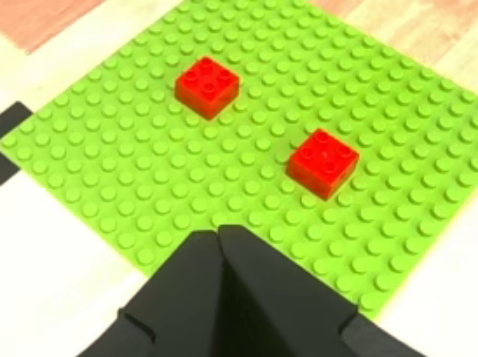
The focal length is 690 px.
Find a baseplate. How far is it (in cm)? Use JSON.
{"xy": [147, 171], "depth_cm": 44.6}
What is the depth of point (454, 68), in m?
0.495
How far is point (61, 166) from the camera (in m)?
0.452
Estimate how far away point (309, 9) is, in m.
0.538
